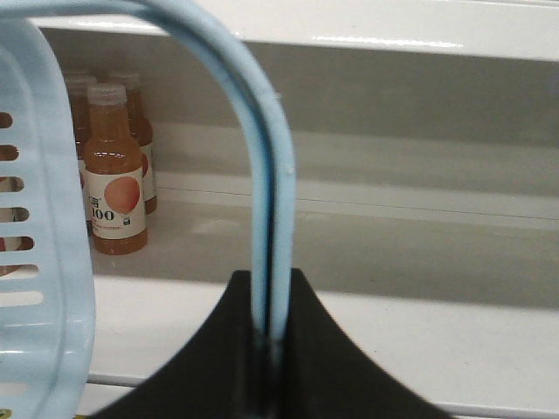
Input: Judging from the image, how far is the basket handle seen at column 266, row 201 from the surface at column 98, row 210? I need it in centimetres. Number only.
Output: 42.8
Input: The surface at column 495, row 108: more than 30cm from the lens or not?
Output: yes
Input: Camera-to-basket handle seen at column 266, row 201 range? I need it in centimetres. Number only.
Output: 9.4
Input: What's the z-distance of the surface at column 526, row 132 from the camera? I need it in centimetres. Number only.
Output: 59.8
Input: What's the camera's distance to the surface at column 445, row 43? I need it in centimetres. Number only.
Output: 22.4
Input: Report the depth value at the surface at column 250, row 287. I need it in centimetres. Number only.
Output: 9.8
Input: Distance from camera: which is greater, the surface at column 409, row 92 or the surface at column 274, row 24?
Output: surface at column 409, row 92
